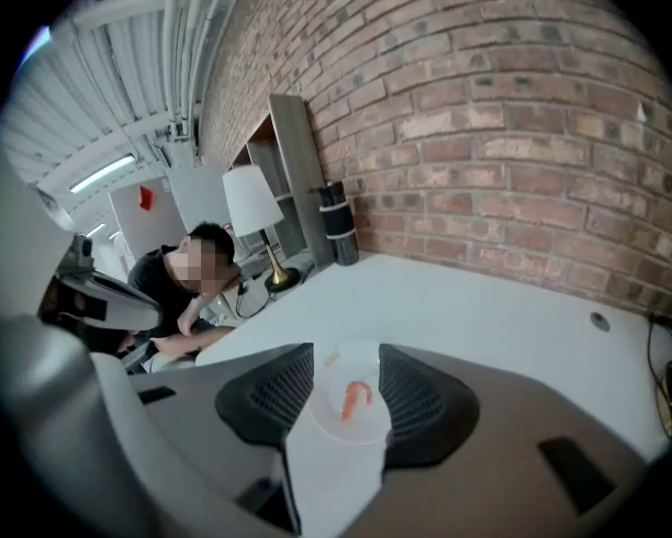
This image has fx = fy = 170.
### Could you estimate how far the spot at pixel [254, 190] is from the camera (meters)? Number only.
0.404

### If I'm looking through this camera, how far away is the small orange shrimp located at [353, 399] (meters)? Number only.
0.194

### Is the spot at pixel [441, 309] nearer the camera than the spot at pixel [434, 270], or is it the reverse?
spot at pixel [441, 309]

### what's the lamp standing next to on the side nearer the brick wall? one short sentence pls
The lamp is next to a dark cylinder with a light band around it.

### Range to the spot at pixel [239, 134] (meters)? Number only.
0.848

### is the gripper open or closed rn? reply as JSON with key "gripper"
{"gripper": "open"}

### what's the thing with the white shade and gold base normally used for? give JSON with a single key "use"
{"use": "lighting up a desk or room"}

